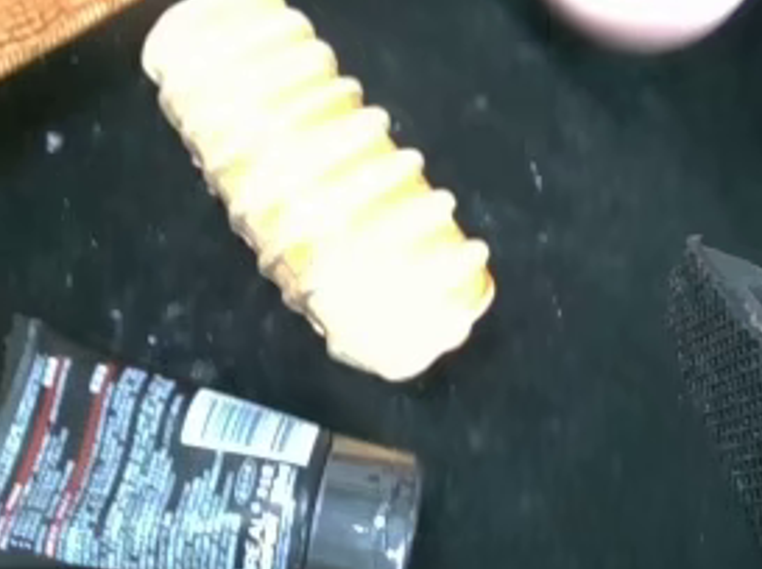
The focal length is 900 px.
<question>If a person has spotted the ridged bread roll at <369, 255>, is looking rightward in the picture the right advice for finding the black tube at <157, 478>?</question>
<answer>no</answer>
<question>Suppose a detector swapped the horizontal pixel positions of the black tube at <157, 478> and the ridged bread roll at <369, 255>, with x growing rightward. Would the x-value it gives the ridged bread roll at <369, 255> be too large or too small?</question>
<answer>too small</answer>
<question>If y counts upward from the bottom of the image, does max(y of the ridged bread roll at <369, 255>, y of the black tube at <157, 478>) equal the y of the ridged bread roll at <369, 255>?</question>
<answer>yes</answer>
